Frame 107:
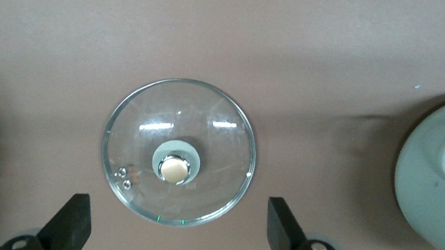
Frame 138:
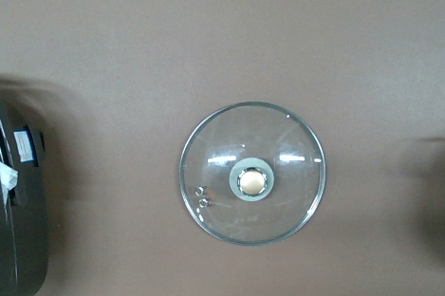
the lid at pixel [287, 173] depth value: 61.0 centimetres.
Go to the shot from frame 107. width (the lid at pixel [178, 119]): 24.3 centimetres.
